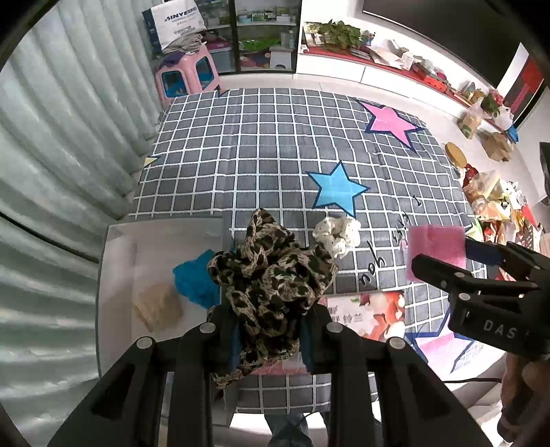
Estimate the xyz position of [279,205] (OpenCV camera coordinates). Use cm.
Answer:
(1.8, -5.2, 38.6)

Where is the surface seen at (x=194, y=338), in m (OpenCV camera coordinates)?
(-0.030, 0.041, 0.072)

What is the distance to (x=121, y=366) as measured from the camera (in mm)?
51

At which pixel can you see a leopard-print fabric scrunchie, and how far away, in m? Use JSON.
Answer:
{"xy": [271, 289], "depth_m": 0.087}

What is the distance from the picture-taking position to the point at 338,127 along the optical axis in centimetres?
46.4

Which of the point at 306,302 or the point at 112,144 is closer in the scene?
the point at 306,302

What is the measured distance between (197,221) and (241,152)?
0.705 ft

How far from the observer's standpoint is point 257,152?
1.393 feet

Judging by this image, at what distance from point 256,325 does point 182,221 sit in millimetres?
238

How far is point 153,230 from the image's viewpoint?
0.31 m

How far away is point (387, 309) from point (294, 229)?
0.683ft

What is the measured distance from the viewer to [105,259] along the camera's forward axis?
254 millimetres

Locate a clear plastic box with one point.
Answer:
(116, 240)

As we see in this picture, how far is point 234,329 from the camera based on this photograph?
82 millimetres

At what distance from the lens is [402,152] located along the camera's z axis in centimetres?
44.1

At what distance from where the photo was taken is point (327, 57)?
1.17 meters

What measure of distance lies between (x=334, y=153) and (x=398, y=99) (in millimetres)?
1737

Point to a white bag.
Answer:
(175,22)

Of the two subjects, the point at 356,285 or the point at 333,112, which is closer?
the point at 356,285

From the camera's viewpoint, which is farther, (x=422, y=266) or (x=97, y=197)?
(x=97, y=197)
